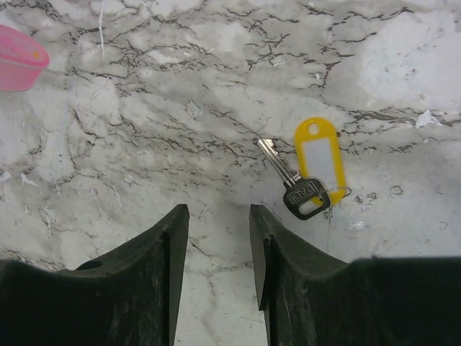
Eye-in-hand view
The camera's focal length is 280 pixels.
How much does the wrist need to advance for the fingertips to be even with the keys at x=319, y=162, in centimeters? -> approx. 2.2 cm
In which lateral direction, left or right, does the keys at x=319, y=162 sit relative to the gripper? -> right
